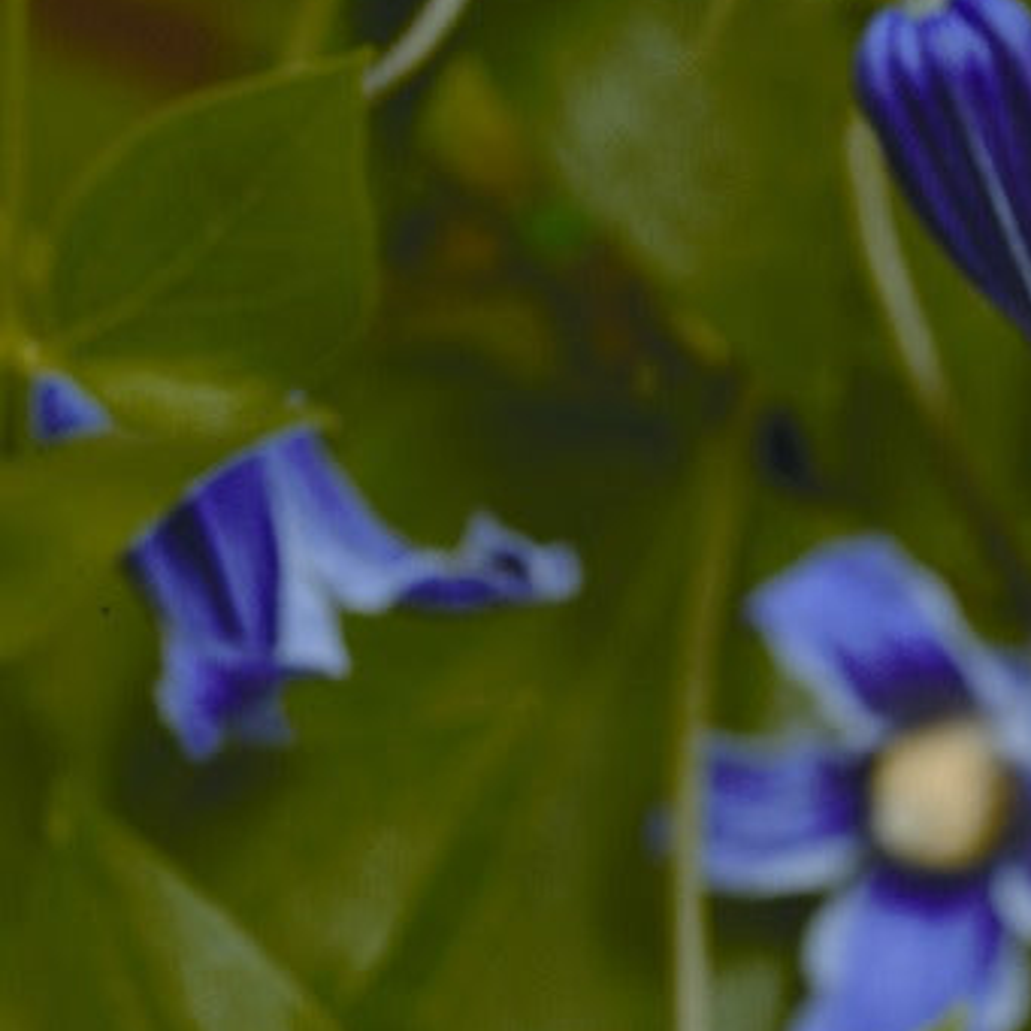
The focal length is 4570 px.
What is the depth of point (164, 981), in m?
0.351
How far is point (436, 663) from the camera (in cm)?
43.4
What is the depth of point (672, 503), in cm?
45.2
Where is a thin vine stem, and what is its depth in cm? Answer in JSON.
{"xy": [687, 742], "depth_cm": 41.1}
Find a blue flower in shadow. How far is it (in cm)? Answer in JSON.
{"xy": [929, 814], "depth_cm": 44.9}
